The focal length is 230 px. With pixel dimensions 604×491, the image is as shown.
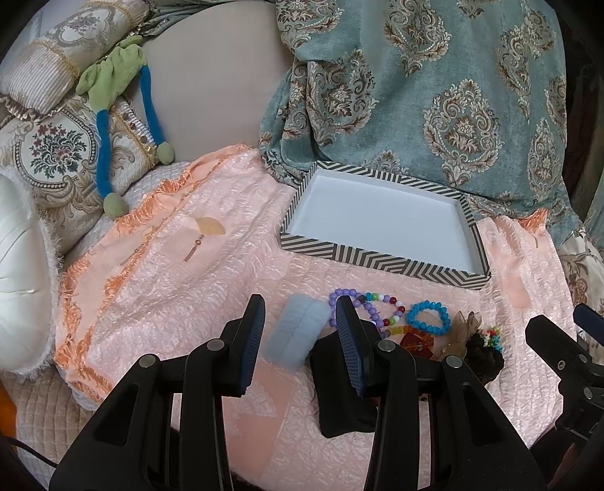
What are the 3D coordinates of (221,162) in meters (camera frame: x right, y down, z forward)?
(-0.186, -0.202, 0.510)

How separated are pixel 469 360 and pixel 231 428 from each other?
0.859 feet

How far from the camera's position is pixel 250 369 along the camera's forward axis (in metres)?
0.08

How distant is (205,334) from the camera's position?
0.739 ft

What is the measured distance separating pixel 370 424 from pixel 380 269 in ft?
0.69

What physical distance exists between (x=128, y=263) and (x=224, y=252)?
0.590 ft

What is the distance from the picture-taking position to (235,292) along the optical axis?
0.862 ft

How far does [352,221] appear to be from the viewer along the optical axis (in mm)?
385

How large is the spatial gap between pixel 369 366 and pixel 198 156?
74.7cm

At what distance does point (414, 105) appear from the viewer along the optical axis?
392mm

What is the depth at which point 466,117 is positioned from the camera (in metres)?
0.36

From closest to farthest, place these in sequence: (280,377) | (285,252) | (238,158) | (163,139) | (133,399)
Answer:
(133,399), (280,377), (285,252), (238,158), (163,139)

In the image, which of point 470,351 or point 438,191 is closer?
point 470,351

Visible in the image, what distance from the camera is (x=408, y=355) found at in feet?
0.22

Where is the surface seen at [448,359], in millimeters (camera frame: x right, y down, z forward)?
(53, 40, 63)

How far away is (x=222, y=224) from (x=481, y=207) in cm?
54.6

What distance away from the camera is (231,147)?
0.58 m

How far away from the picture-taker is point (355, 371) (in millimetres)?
71

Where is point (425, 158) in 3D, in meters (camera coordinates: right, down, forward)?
(0.276, -0.196, 0.430)

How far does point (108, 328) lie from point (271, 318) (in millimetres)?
229

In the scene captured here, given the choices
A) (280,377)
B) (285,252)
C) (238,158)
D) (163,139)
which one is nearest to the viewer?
(280,377)

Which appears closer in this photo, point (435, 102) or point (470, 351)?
point (470, 351)

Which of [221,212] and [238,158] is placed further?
[238,158]
